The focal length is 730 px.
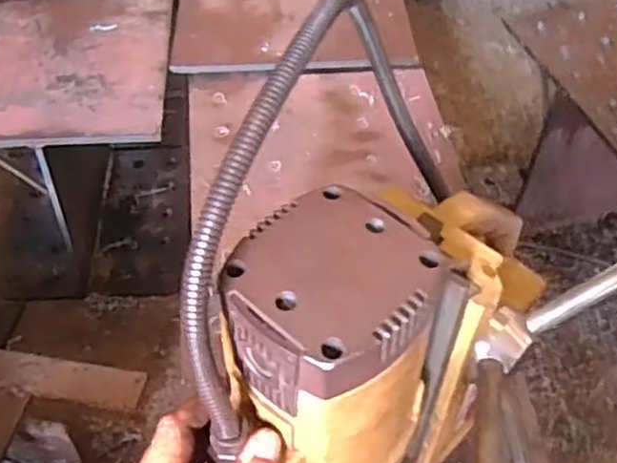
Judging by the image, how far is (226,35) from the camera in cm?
128.9

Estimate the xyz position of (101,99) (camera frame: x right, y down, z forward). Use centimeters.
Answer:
(-33.9, -21.6, 116.5)

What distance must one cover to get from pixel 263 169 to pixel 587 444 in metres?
0.666

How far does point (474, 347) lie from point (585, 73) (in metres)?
0.870

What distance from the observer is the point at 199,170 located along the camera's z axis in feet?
3.382

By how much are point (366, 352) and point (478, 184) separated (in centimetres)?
133.1

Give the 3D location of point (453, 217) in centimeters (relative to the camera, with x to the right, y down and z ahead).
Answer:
(9.1, -0.9, 46.6)

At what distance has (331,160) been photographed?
3.517 feet

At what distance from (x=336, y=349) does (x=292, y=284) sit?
0.040 metres

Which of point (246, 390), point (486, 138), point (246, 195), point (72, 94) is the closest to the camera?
point (246, 390)

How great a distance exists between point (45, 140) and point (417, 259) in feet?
2.910

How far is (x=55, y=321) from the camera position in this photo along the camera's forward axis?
4.490 ft

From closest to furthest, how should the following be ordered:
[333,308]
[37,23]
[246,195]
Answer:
[333,308], [246,195], [37,23]

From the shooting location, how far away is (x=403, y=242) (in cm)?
37.8

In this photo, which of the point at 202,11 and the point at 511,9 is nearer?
the point at 202,11

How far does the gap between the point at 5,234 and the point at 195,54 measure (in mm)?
583

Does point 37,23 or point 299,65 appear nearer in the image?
point 299,65

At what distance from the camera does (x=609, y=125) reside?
44.73 inches

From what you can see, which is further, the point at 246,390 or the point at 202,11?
the point at 202,11

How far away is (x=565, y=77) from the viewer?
4.013 feet

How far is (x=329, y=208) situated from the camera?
0.392 m

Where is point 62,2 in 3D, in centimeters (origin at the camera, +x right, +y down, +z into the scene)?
(-47.5, -44.3, 136.6)

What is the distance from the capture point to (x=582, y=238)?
146.1 cm
